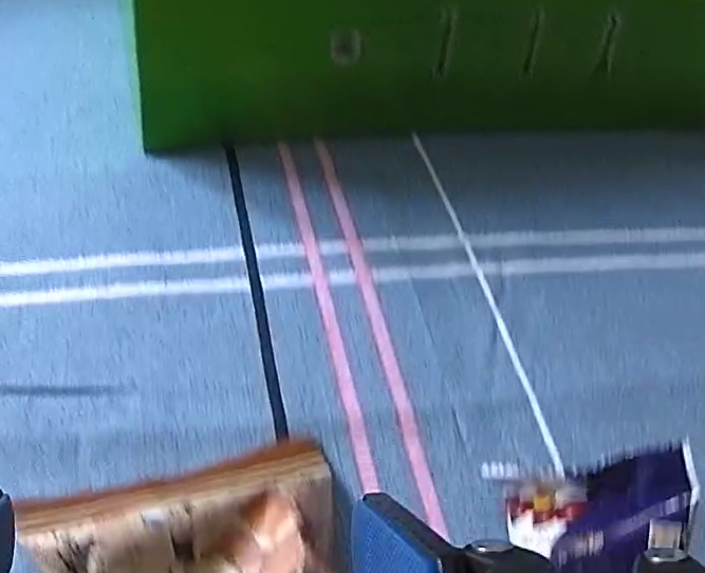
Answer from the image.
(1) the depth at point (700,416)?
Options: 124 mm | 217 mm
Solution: 217 mm
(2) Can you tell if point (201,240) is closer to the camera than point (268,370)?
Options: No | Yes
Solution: No
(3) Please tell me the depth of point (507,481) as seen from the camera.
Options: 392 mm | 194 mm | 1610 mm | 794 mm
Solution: 194 mm
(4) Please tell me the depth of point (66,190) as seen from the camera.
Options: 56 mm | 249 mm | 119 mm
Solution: 249 mm
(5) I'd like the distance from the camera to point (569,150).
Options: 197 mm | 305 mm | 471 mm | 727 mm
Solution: 305 mm
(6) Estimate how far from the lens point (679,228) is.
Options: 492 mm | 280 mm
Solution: 280 mm
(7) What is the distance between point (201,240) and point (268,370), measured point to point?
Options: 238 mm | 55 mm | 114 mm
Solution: 55 mm
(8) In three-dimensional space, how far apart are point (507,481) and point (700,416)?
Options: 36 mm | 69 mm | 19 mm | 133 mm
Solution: 69 mm
